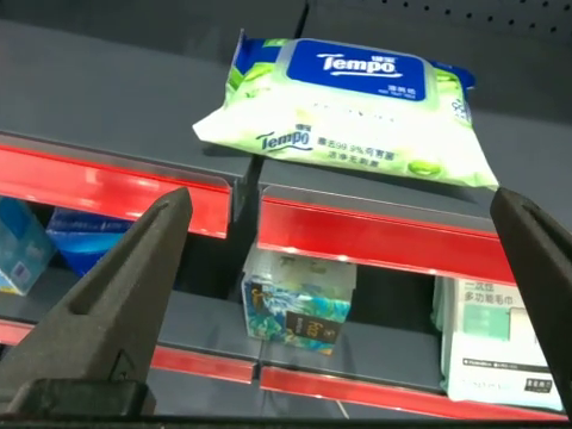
How far back is pixel (131, 28) relative to pixel (72, 136), as seen by the camera, in centimeters? Write numbers in words.
nine centimetres
So how far is pixel (319, 49) from pixel (247, 169), in centimeters? Write numbers in words.
ten centimetres
Please tell me the depth of pixel (496, 29) as seen from the camera. Report lengths in centimeters. Write numbers in words.
forty-two centimetres
What's the z-distance of pixel (207, 210) from the camera, in centimeters? Write numbers in words.
twenty-eight centimetres
please estimate depth for pixel (263, 198)
Report lengths in centimeters. Write numbers in words.
twenty-seven centimetres
For the log: distance between pixel (207, 210) and pixel (496, 29), in centimeters? Write numbers in words.
thirty-nine centimetres
